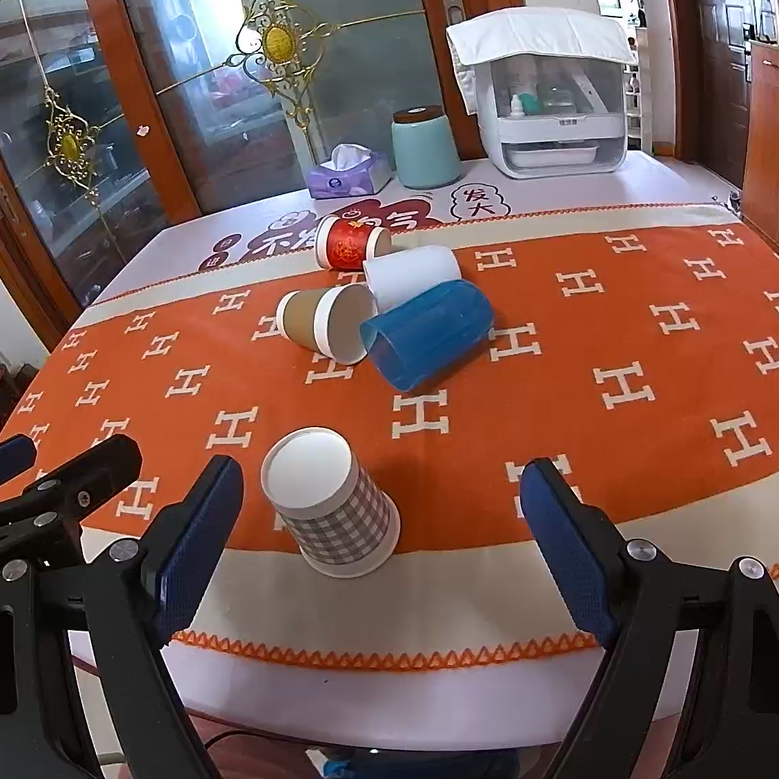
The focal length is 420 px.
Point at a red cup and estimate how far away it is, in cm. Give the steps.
Position in the image: (346, 241)
Edge pixels: (350, 270), (357, 220)
Size in pixels = sqrt((357 - 350)^2 + (270 - 220)^2) = 50 px
Actual size ≈ 6.3 cm
Distance = focal length * actual size / size in pixels = 420 * 6.3 / 50 = 52.9 cm
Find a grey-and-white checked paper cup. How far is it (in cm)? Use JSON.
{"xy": [346, 525], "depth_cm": 22.1}
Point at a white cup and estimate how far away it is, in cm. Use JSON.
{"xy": [399, 276], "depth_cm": 41.3}
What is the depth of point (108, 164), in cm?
86.8
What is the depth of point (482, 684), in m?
0.183
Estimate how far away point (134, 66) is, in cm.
64.9
